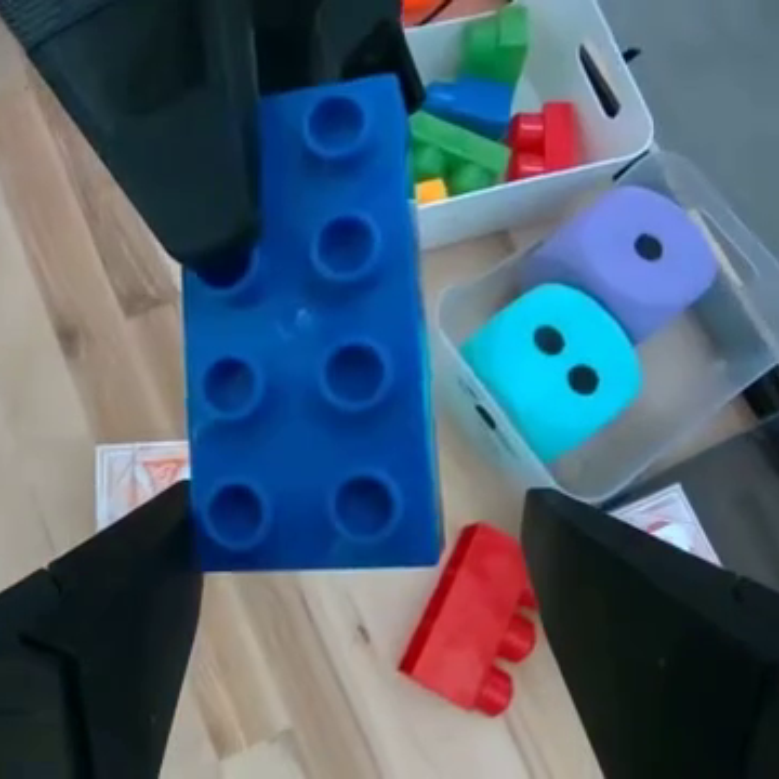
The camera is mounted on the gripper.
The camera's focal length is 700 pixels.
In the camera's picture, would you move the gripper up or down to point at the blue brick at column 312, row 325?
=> up
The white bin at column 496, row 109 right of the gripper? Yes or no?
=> yes
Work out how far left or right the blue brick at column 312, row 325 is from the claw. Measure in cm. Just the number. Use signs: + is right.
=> -1
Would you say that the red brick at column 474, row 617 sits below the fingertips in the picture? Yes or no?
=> yes
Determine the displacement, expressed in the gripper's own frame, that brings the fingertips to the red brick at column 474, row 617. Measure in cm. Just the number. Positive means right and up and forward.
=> (+9, -20, +22)
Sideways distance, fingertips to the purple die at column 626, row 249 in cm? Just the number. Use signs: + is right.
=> +17
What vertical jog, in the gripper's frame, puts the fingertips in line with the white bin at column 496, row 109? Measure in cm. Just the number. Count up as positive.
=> +7
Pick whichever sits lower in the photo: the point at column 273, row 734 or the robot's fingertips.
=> the point at column 273, row 734
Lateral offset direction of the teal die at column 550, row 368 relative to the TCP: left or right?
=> right
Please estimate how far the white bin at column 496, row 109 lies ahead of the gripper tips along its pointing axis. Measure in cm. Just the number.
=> 41
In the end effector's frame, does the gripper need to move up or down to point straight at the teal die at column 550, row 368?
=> down
